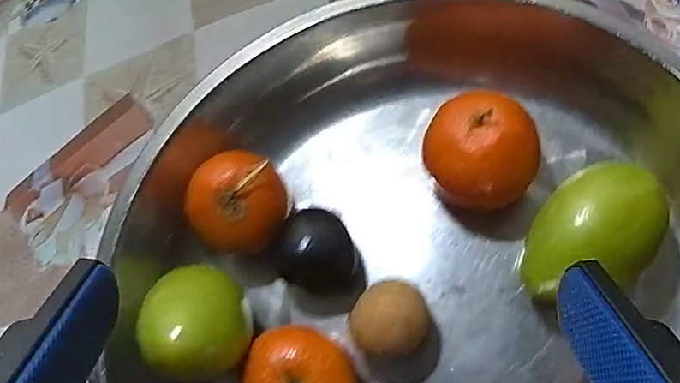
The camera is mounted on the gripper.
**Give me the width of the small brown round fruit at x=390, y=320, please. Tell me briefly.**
Just about 25 mm.

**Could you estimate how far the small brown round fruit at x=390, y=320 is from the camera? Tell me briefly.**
Estimated at 147 mm.

